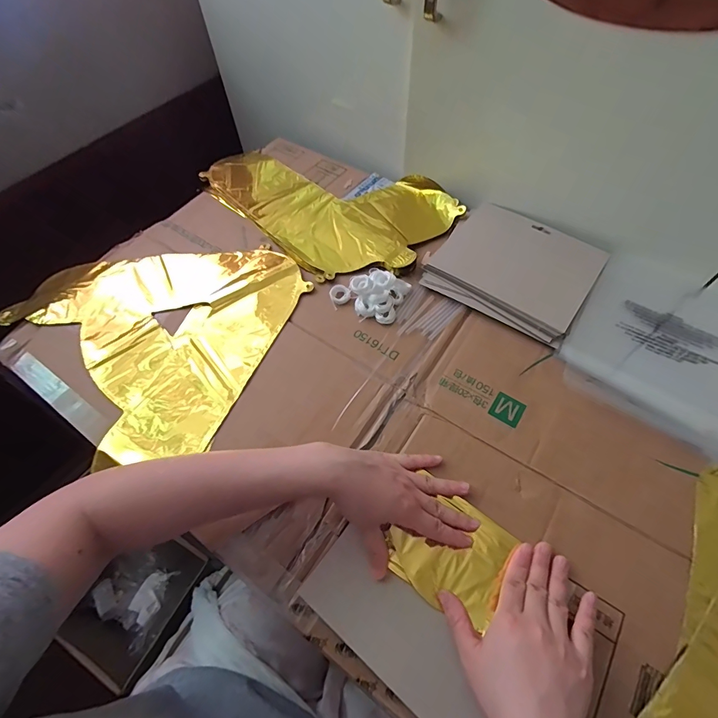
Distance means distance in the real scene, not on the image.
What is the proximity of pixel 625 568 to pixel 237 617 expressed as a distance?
0.423m

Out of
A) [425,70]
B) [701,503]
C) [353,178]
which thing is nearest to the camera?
[701,503]

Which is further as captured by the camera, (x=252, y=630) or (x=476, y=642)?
(x=252, y=630)

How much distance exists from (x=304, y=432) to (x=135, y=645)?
0.727 meters

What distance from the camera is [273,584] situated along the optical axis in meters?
0.368

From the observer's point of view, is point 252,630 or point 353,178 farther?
point 353,178

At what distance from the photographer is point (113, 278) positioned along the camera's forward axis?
0.567 meters

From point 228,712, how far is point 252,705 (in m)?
0.023

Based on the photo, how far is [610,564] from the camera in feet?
1.194

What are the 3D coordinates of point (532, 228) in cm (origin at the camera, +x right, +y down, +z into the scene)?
(25.2, -19.0, 56.6)

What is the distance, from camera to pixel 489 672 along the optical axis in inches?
11.65

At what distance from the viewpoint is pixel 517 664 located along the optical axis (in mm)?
293

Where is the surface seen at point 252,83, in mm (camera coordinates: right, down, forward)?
(-252, -654, 928)

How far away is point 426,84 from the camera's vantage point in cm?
53.1

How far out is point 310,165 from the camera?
2.295 ft

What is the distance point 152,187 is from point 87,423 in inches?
22.53

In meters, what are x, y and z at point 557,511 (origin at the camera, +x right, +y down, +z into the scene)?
(0.197, 0.151, 0.388)

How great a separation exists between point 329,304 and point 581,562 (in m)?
0.394

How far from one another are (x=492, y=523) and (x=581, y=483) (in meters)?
0.104

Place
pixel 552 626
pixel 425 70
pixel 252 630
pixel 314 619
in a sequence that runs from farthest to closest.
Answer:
pixel 425 70
pixel 252 630
pixel 314 619
pixel 552 626

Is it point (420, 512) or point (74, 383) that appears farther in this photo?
point (74, 383)

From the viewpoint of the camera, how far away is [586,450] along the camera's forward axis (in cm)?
41.6

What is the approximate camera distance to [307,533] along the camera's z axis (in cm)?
38.9
